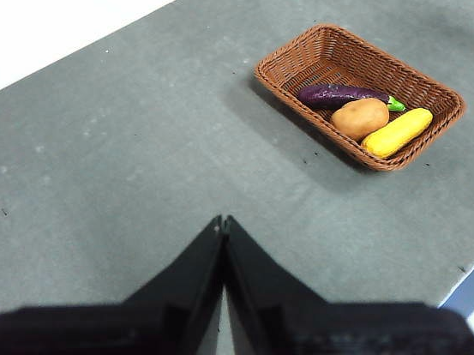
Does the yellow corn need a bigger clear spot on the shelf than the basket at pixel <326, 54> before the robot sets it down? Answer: No
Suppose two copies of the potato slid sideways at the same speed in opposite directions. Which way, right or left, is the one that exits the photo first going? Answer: Right
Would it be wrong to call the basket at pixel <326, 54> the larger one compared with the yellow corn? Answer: No
